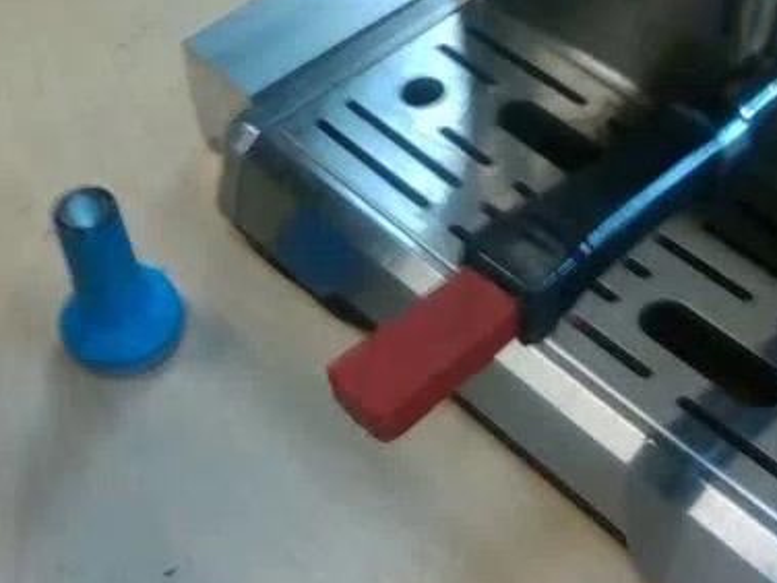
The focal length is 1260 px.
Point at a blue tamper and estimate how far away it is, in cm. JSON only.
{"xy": [114, 298], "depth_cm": 48.6}
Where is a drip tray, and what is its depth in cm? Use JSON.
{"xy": [350, 89], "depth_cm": 50.6}
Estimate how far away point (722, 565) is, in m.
0.38
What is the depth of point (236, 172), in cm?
50.8
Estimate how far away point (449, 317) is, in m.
0.31
